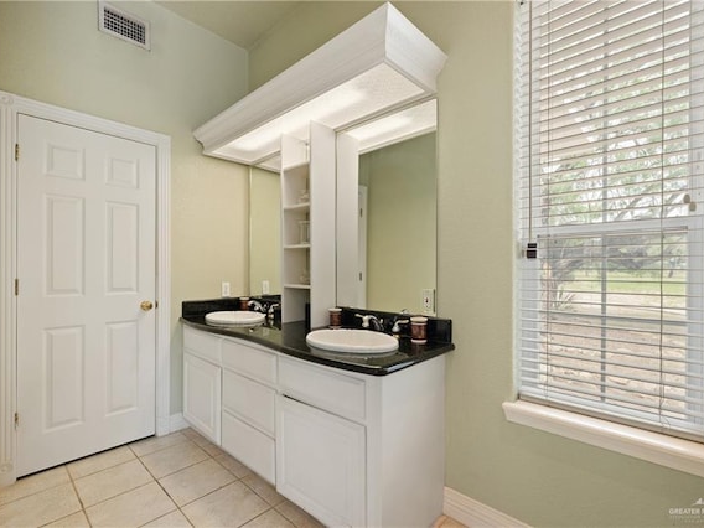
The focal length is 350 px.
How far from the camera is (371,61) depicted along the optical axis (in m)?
1.56

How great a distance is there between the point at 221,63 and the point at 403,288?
2.42 meters

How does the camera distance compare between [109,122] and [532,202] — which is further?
[109,122]

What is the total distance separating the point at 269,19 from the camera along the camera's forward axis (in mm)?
2646

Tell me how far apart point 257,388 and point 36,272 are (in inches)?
58.4

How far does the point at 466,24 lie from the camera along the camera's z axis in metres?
1.67

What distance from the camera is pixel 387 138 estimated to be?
203 centimetres

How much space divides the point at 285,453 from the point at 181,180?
2.04 meters

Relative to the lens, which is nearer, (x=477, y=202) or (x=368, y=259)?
(x=477, y=202)

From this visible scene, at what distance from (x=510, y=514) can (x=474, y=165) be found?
157 centimetres

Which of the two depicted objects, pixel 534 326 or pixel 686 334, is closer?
pixel 686 334

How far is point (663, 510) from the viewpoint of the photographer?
121cm

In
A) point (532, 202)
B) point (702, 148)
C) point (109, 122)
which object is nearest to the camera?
point (702, 148)

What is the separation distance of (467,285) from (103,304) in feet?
7.38

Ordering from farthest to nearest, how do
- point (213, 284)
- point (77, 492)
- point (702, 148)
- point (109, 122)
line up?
1. point (213, 284)
2. point (109, 122)
3. point (77, 492)
4. point (702, 148)

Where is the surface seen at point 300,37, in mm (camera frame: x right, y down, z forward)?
(-377, -1643, 2528)

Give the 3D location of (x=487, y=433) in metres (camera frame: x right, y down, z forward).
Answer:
(0.61, 0.77, 1.60)

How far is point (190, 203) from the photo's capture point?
2.63m

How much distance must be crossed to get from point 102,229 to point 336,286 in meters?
1.57

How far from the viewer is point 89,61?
2.20 m

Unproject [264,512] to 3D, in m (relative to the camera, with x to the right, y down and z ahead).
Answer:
(-0.44, 1.23, 1.72)

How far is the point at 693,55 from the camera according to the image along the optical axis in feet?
3.92

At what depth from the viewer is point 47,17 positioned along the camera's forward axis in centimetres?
203
